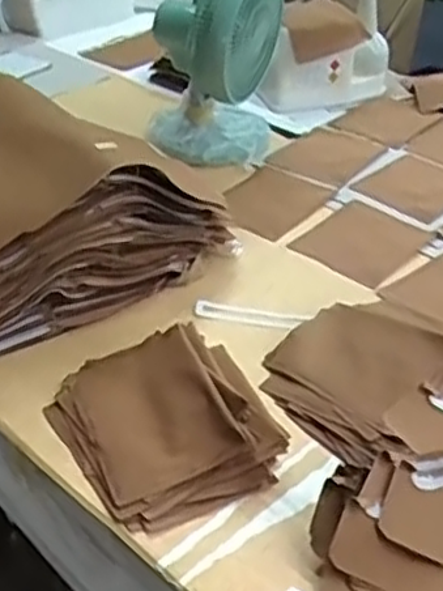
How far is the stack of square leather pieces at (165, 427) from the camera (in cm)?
84.4
